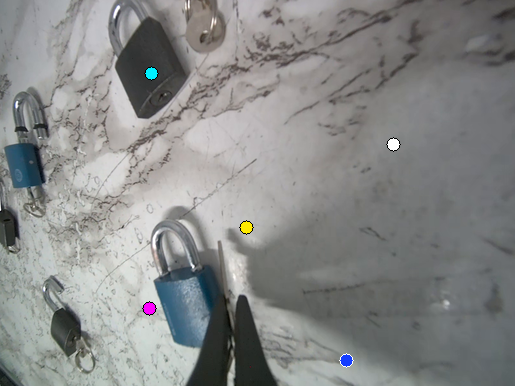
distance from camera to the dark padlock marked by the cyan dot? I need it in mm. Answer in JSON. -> {"value_mm": 90}
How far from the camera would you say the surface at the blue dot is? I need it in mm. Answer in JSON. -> {"value_mm": 95}
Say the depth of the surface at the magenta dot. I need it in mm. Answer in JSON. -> {"value_mm": 143}
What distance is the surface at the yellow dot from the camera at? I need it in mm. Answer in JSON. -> {"value_mm": 101}
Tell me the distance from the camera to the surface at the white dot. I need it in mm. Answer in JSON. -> {"value_mm": 74}
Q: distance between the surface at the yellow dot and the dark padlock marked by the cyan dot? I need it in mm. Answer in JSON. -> {"value_mm": 78}
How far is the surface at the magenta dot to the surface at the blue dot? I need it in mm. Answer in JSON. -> {"value_mm": 121}
